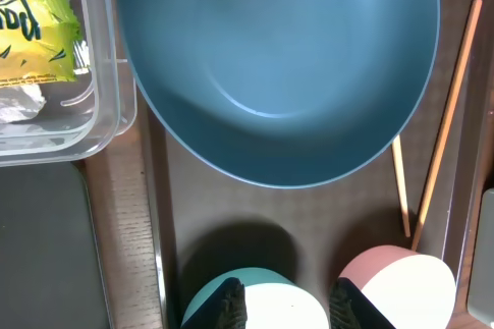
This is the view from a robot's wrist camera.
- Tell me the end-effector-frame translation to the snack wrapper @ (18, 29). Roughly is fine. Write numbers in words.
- Left by twelve centimetres / up by seven centimetres / forward by ten centimetres.
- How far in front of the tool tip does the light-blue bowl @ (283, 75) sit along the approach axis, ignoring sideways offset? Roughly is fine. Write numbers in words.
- Eighteen centimetres.
